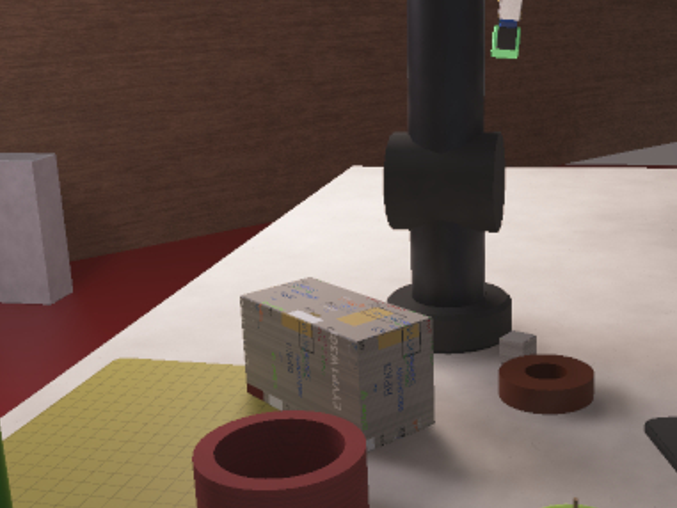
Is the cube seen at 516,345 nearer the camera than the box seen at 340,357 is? No.
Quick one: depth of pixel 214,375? Roughly 31.8 inches.
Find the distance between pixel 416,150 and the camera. Roughly 32.1 inches.
